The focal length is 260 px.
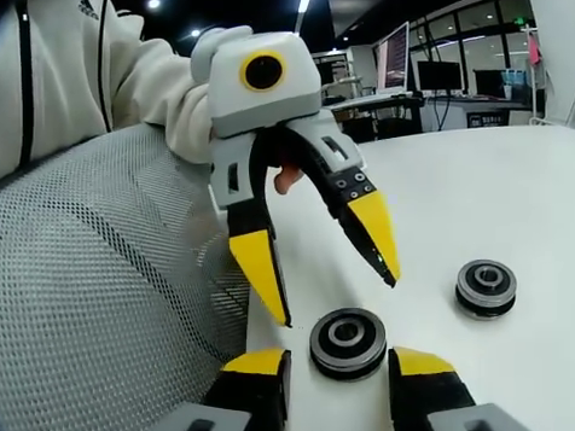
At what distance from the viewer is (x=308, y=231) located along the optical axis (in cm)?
27.7

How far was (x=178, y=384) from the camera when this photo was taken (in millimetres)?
123

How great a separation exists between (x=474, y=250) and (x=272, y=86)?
19.8 cm

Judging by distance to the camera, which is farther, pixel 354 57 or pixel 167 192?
pixel 354 57

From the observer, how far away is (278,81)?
14.5 centimetres

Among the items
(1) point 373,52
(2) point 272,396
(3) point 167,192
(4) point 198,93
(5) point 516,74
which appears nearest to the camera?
(2) point 272,396

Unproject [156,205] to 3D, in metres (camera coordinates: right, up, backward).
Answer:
(-0.117, 0.010, -0.207)

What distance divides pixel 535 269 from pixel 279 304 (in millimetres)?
190

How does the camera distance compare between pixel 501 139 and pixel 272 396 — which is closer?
pixel 272 396

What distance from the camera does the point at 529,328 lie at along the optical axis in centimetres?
8.8

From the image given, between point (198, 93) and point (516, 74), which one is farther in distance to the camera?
point (516, 74)

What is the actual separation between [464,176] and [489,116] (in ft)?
6.762

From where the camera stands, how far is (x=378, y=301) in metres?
0.160

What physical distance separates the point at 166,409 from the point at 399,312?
0.526 feet

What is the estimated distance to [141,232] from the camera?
0.574ft

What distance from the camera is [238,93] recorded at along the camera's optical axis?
145mm

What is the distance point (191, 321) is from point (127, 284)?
58 mm

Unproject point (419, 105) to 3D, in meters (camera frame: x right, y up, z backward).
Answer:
(0.439, 0.392, -0.742)

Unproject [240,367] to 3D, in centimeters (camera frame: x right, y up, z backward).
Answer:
(-2.1, -6.0, -8.9)

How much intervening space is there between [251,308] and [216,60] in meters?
0.177

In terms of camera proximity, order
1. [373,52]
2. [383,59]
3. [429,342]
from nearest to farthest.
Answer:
1. [429,342]
2. [383,59]
3. [373,52]

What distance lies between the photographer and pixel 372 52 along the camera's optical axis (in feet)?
14.963

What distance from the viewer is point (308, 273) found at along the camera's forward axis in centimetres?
21.1
